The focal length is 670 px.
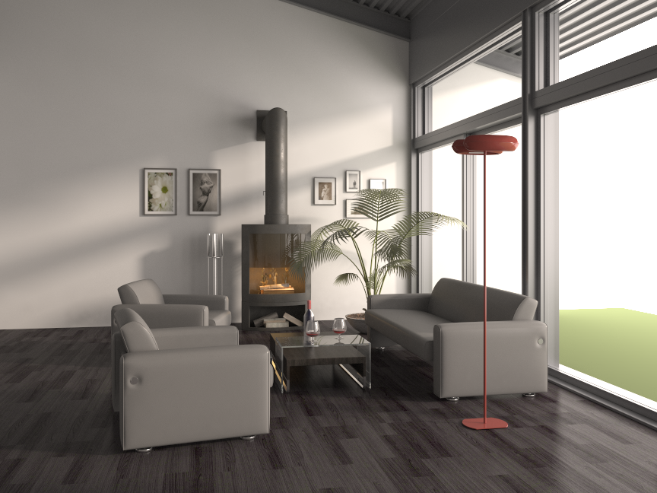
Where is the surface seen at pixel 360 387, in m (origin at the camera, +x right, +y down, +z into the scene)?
(0.24, 1.08, 5.19)

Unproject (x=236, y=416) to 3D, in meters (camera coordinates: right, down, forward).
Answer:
(-0.53, 0.97, 3.89)

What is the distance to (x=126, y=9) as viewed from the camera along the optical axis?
26.6 feet

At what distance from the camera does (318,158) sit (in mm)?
8628

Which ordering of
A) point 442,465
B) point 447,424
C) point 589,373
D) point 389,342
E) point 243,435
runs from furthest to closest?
point 389,342 > point 589,373 > point 447,424 > point 243,435 > point 442,465

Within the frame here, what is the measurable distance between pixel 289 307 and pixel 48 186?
3.23 m

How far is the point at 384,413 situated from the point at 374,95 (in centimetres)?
524

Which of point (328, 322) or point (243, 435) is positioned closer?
point (243, 435)

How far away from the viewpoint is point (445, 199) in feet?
29.4

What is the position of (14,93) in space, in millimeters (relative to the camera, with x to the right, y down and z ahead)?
(-3715, -1802, 7918)

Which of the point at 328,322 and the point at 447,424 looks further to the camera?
the point at 328,322

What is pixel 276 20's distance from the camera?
8462mm

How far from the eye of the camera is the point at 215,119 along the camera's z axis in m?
8.37

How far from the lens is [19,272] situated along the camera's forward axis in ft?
26.3

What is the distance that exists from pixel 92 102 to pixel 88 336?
280cm

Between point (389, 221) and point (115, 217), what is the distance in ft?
11.3

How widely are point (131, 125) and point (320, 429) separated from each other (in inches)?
210

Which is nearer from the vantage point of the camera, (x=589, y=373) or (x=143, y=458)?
(x=143, y=458)

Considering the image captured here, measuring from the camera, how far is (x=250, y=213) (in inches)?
334

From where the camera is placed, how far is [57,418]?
14.4 feet

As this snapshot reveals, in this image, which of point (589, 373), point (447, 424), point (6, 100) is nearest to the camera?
point (447, 424)

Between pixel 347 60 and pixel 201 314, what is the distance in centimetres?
433

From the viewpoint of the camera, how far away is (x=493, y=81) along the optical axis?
9041 millimetres
